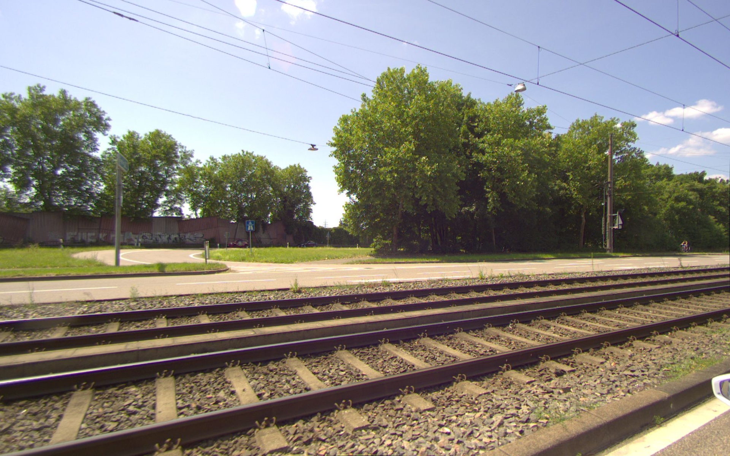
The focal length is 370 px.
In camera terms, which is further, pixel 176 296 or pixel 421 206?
pixel 421 206

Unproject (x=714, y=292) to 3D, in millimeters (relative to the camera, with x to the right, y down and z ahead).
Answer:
(9429, 1599, 10175)

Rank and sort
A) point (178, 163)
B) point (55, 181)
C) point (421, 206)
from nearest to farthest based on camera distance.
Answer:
point (421, 206) → point (55, 181) → point (178, 163)

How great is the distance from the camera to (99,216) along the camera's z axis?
50.0 metres

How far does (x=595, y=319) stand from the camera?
265 inches

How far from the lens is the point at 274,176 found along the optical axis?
7589 centimetres

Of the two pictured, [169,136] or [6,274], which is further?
[169,136]

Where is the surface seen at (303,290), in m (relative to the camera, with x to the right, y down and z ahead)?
(-1.53, 1.39, 9.01)

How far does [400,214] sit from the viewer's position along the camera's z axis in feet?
117

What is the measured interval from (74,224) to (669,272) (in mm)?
59616

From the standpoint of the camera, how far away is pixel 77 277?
12.4 meters

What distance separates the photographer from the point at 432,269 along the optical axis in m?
16.5

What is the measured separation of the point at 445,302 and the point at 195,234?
6089 centimetres

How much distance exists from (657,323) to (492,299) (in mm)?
3037

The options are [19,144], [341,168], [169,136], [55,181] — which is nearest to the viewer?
[341,168]

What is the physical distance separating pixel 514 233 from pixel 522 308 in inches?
1348

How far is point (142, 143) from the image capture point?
179ft

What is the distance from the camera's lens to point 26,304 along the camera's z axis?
266 inches

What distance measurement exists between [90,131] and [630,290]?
196ft

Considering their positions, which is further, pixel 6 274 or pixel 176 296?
pixel 6 274

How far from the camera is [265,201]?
69.9 m

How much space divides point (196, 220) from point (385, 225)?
1575 inches

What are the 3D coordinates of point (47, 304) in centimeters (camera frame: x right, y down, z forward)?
(-589, 131, 689)
